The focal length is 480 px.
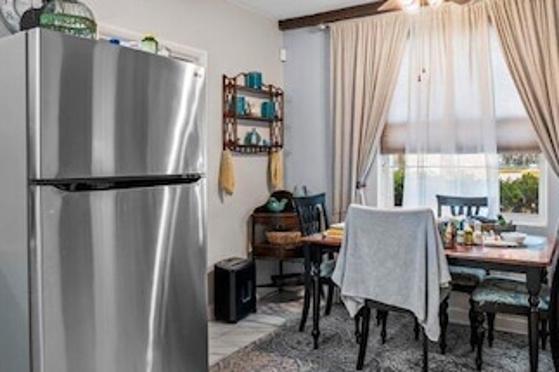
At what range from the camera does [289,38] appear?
4.69 meters

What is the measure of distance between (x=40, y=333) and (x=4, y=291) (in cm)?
26

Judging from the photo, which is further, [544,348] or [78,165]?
[544,348]

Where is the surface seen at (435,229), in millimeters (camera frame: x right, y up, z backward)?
(833, -227, -2491)

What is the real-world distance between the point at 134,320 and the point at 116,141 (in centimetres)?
76

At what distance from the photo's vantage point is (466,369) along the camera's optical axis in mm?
2785

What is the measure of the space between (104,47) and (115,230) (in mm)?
733

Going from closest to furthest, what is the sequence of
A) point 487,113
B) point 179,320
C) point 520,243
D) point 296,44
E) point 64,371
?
point 64,371, point 179,320, point 520,243, point 487,113, point 296,44

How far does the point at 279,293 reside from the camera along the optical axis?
452 cm

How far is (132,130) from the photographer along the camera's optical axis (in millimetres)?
2109

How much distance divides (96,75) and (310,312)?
259cm

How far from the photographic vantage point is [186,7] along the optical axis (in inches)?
148

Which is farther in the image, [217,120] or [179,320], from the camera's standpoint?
[217,120]

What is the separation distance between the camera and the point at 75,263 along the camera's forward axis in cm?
194

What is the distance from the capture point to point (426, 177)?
3.93m

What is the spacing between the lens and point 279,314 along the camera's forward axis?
3959mm

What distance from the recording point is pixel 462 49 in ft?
12.0

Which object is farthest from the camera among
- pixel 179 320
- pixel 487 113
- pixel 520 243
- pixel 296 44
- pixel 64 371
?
pixel 296 44

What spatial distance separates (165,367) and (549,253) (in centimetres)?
208

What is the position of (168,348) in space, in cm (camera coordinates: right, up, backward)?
(-49, -74, -230)

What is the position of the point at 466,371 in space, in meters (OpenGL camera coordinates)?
(1.11, -1.08, -2.76)

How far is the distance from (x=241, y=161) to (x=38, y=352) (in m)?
2.63

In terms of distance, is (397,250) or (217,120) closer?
(397,250)
